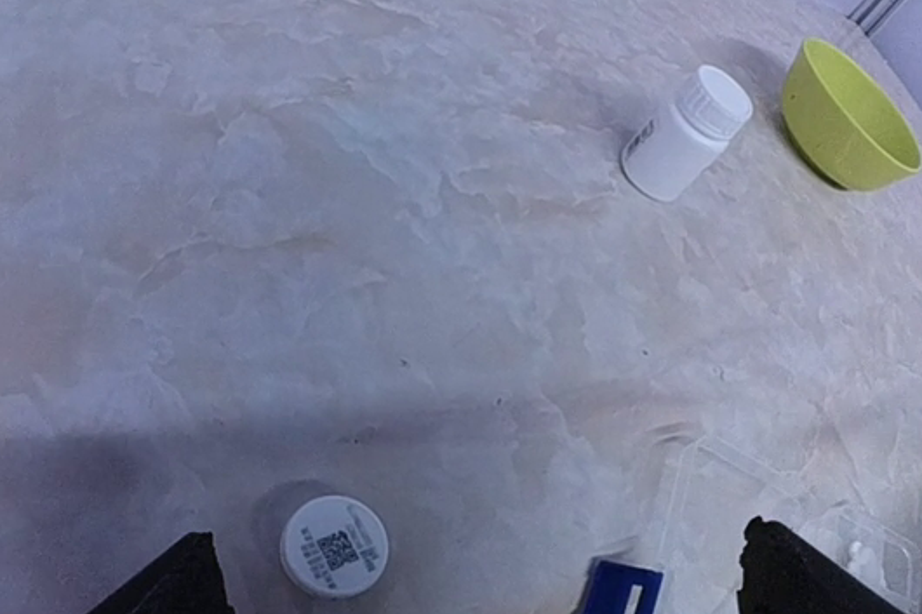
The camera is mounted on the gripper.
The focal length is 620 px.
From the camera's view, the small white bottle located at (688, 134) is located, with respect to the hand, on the right.
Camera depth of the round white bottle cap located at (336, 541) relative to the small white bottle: closer.
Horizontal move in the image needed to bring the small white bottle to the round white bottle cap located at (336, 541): left.
